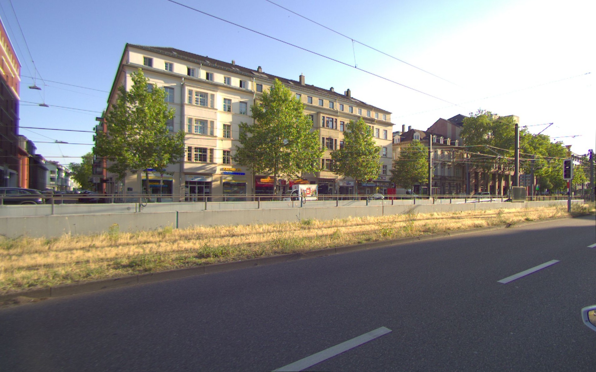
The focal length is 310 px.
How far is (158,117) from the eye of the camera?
3310 centimetres

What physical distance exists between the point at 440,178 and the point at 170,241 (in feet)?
259

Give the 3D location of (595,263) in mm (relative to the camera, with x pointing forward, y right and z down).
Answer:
(6152, 5947, 1460)

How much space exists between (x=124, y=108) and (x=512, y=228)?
30.6 metres

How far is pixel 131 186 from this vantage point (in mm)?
34538

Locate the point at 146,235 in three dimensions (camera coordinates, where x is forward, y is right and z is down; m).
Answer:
(8.16, -4.11, 1.21)

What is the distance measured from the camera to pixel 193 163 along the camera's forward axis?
37933 millimetres

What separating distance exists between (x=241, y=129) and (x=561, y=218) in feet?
118

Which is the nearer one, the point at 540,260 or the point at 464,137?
the point at 540,260

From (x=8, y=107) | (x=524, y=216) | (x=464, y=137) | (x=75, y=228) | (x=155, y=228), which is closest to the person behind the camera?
(x=75, y=228)

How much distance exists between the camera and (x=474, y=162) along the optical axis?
71.5 m

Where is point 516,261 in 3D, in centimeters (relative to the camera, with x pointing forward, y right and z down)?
(626, 443, 144)

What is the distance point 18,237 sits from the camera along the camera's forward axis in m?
7.01

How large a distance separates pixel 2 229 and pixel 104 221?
2012 millimetres

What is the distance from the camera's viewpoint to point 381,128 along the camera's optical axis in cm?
6045

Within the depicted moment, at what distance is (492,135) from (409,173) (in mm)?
29794

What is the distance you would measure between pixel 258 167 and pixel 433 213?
2658cm

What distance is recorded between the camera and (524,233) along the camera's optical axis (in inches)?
395

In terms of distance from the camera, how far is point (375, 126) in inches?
2338

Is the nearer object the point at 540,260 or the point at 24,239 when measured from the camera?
the point at 540,260

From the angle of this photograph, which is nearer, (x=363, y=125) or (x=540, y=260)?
(x=540, y=260)

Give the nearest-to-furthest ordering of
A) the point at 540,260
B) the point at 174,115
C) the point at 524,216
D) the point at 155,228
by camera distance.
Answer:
the point at 540,260, the point at 155,228, the point at 524,216, the point at 174,115

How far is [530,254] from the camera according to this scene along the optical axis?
681 centimetres
